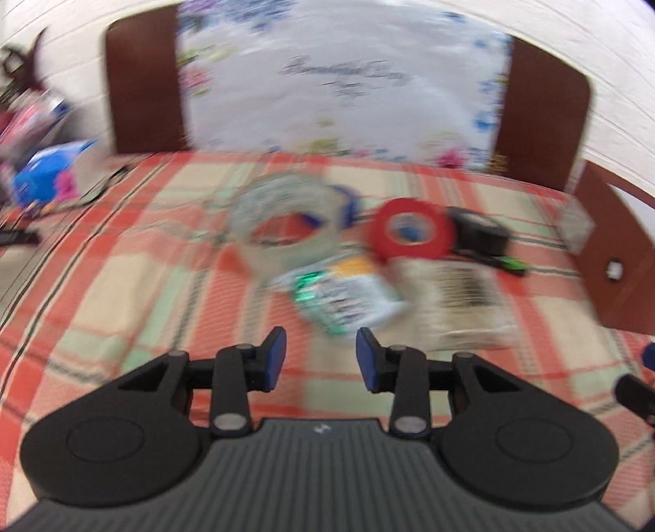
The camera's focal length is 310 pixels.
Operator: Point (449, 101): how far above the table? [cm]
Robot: 9.6 centimetres
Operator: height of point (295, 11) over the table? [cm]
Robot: 20.0 centimetres
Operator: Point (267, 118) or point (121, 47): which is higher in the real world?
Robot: point (121, 47)
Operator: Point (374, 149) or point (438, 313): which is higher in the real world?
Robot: point (438, 313)
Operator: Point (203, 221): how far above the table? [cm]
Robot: 0.0 centimetres
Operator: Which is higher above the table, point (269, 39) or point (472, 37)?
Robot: point (472, 37)
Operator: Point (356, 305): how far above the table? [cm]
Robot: 2.2 centimetres
